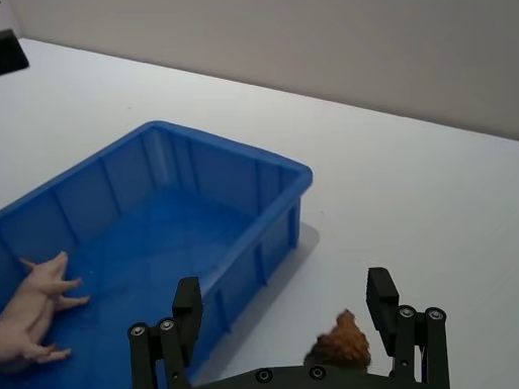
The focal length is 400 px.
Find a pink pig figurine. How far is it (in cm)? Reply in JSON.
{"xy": [26, 307], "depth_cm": 26.5}
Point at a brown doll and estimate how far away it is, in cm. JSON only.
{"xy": [341, 344], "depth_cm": 20.0}
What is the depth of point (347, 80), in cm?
54.9
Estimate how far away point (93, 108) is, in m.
0.58
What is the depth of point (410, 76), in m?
0.50
